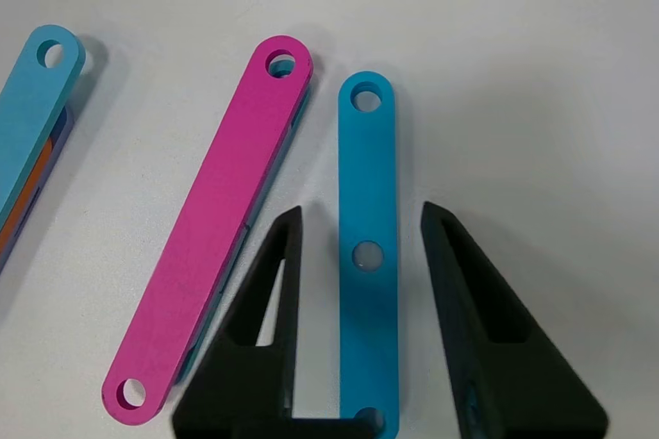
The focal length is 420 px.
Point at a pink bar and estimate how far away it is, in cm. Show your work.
Pixel: (218, 211)
Opposite edges: (125, 424), (298, 40)
Span in pixels = sqrt((298 - 125)^2 + (424 - 40)^2) = 421 px
Actual span ≈ 13.0 cm
Depth = focal length * actual span / span in pixels = 420 * 13.0 / 421 = 13.0 cm
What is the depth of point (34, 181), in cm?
14.3
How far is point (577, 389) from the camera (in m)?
0.07
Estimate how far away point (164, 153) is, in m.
0.14
